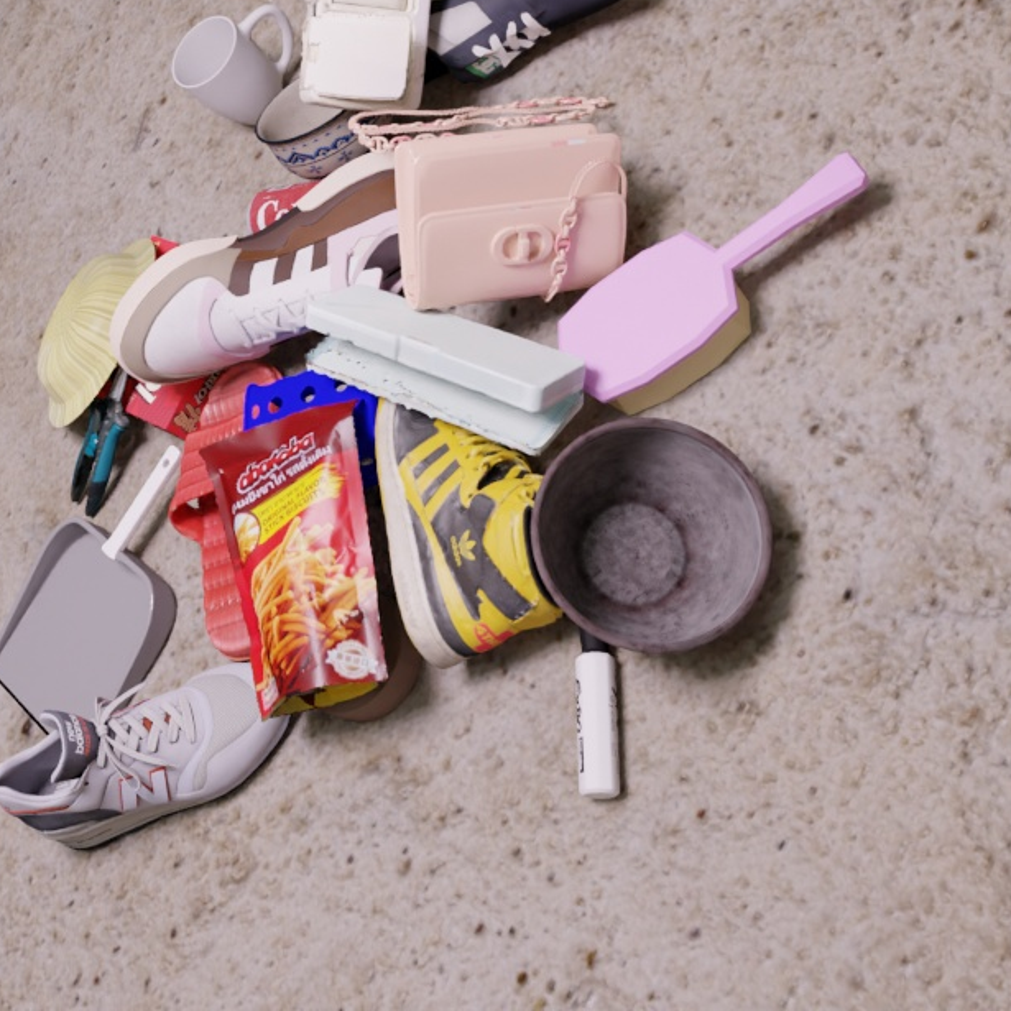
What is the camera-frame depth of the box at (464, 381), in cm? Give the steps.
Edges: (307, 314), (576, 415)
Physical span across the view ≈ 19.7 cm
Span in pixels = √((576 - 307)² + (415 - 314)²) = 287 px
Focal length ≈ 1510 px
Depth = focal length × physical span / span in pixels = 1510 × 19.7 / 287 = 103.6 cm
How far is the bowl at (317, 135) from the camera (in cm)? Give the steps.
Edges: (284, 88), (351, 160)
Physical span across the view ≈ 8.2 cm
Span in pixels = √((351 - 284)² + (160 - 88)²) = 98 px
Depth = focal length × physical span / span in pixels = 1510 × 8.2 / 98 = 126.3 cm
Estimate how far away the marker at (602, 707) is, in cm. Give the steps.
Edges: (596, 638), (600, 801)
Physical span across the view ≈ 10.4 cm
Span in pixels = √((600 - 596)² + (801 - 638)²) = 163 px
Depth = focal length × physical span / span in pixels = 1510 × 10.4 / 163 = 96.3 cm
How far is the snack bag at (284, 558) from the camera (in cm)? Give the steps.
Edges: (276, 419), (339, 700)
Physical span across the view ≈ 20.2 cm
Span in pixels = √((339 - 276)² + (700 - 419)²) = 288 px
Depth = focal length × physical span / span in pixels = 1510 × 20.2 / 288 = 105.9 cm
